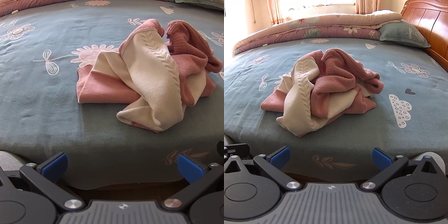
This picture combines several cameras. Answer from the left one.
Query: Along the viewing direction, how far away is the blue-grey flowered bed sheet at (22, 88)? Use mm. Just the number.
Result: 381
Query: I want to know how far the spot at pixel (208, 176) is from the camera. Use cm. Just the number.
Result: 7.5
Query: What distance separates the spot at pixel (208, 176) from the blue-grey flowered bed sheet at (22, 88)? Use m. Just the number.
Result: 0.421
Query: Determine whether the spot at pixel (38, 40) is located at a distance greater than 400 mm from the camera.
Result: Yes.
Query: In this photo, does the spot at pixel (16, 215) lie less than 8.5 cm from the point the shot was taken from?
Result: Yes.
